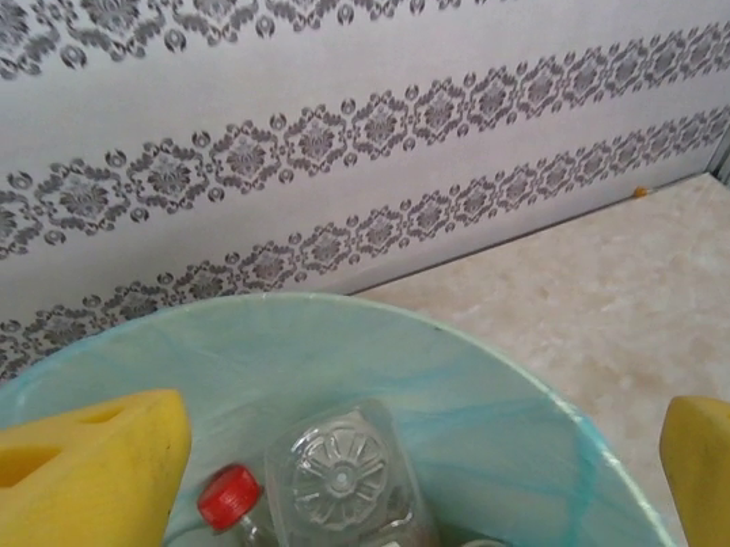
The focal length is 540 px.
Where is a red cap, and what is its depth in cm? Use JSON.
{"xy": [232, 493], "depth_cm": 28.3}
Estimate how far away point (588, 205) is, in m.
0.74
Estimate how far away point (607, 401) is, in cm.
52.3
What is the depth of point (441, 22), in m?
0.43
